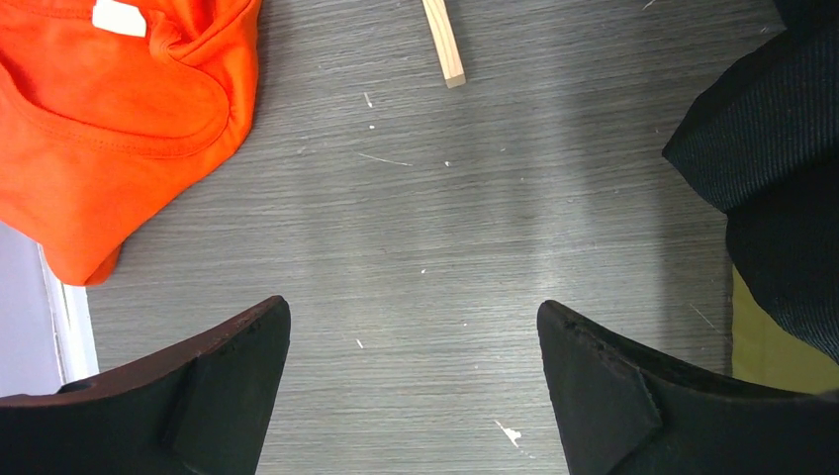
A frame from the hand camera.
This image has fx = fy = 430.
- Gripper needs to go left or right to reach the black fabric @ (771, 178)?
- right
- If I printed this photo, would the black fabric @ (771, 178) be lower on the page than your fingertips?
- no
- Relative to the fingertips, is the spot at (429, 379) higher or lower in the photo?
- lower
